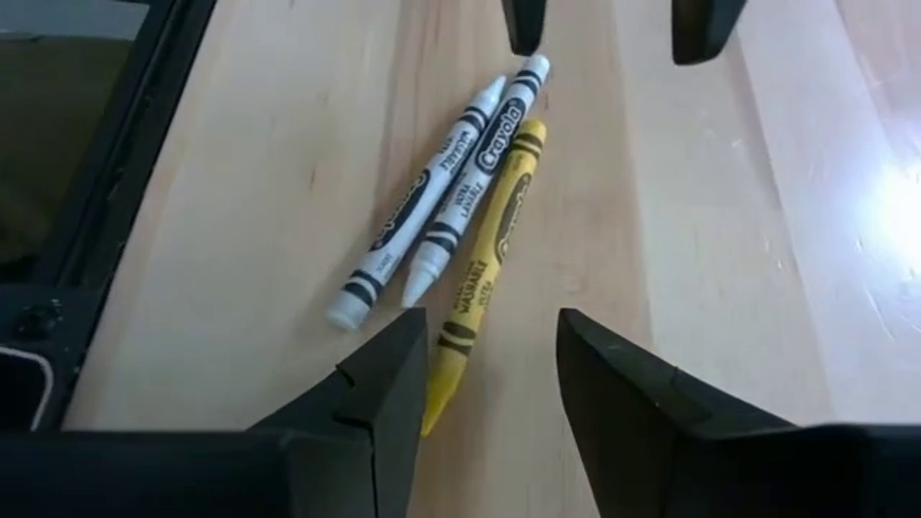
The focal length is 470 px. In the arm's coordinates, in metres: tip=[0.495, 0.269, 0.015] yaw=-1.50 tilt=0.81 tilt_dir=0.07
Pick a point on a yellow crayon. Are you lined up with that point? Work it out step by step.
Yellow crayon: pixel (482, 274)
Spot straight below the gripper: (499, 347)
Error right in the picture ≈ -0.004 m
Error up in the picture ≈ 0.018 m
Picture right, in the arm's axes = (cos(yaw), sin(yaw)) = (cos(-1.50), sin(-1.50)) = (0.071, -0.997)
Picture up, in the arm's axes = (-sin(yaw), cos(yaw)) = (0.997, 0.071)
Move = error right × picture right + error up × picture up = -0.004 × (0.071, -0.997) + 0.018 × (0.997, 0.071) = (0.018, 0.005) m
Goal = tip + move = (0.495, 0.269) + (0.018, 0.005) = (0.513, 0.274) m
Length of the move = √(0.018² + 0.005²) = 0.019 m
Lined up (within 0.02 m)? 0.019 < 0.02, so yes
